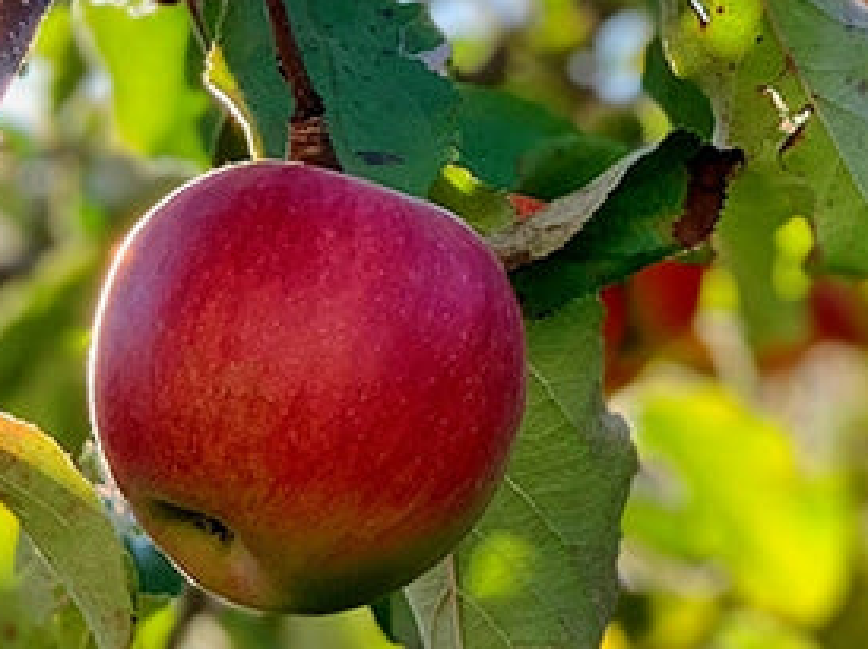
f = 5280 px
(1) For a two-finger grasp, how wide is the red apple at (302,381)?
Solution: Approximately 7.5 cm.
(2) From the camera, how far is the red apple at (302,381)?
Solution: Maybe 89.9 cm.
